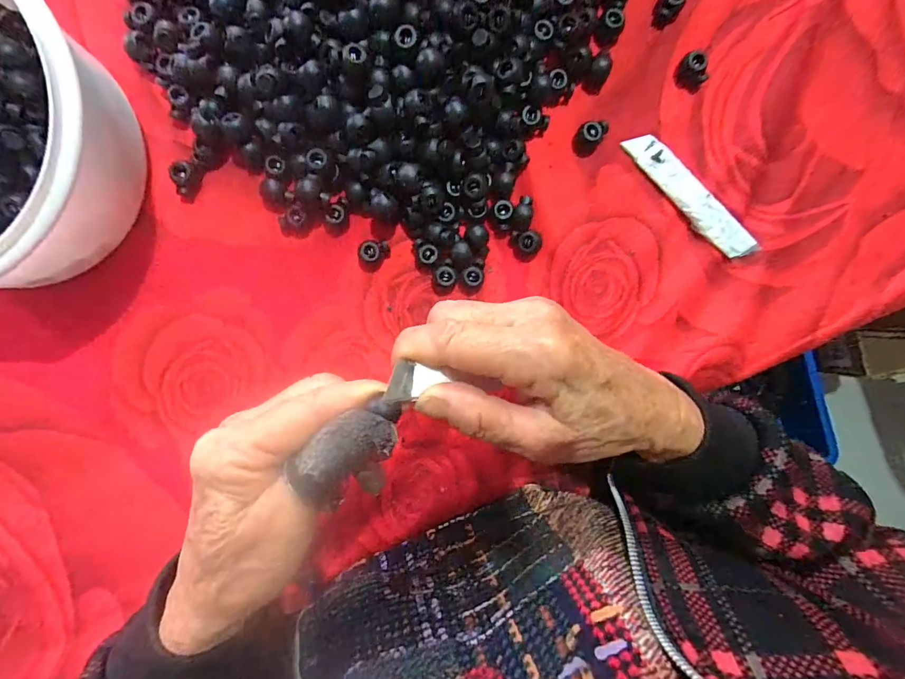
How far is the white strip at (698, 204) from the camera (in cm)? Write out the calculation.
Endpoints: (634, 137), (747, 255)
Actual span ≈ 10.2 cm
Apparent span = sqrt((747 - 634)^2 + (255 - 137)^2) = 163 px
Focal length ≈ 420 px
Depth = focal length * actual span / apparent span = 420 * 10.2 / 163 = 26.3 cm
